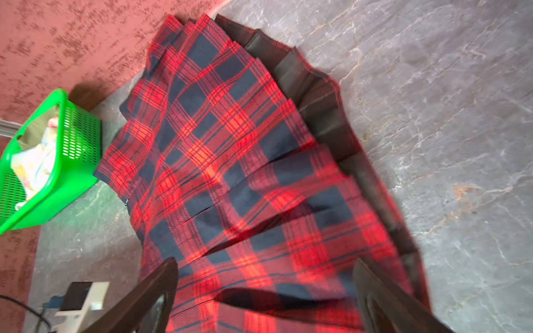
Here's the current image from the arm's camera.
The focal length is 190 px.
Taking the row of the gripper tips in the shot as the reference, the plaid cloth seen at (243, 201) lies above it.
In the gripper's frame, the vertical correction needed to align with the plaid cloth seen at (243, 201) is 7 centimeters down.
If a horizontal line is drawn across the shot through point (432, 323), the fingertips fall above it.
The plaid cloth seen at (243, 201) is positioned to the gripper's left.
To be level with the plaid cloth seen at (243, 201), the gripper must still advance 14 centimeters.
